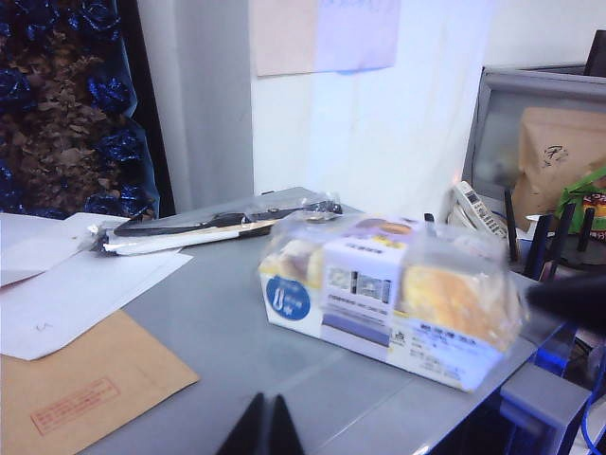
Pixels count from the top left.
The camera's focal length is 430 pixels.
gripper advance needed to reach the brown envelope at (85, 389) = 8.1 centimetres
the brown envelope at (85, 389) left/right of gripper = left
